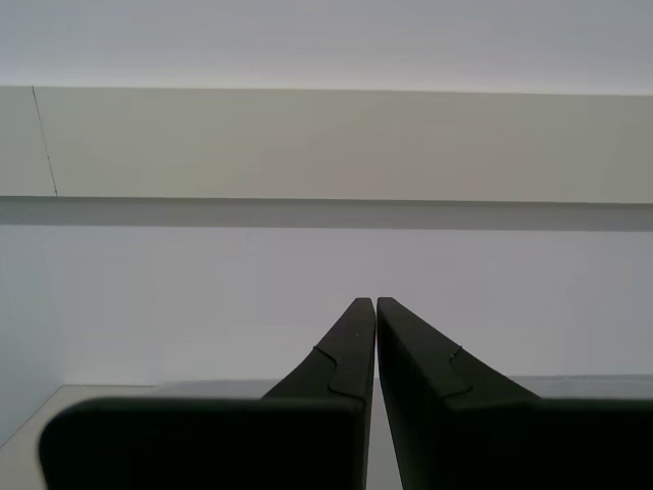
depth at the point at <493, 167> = 48.5 centimeters.
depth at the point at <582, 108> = 46.2 centimeters.
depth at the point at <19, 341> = 60.2 centimeters.
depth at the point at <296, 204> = 54.1 centimeters.
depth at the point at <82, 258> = 56.1 centimeters.
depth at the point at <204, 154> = 47.7 centimeters.
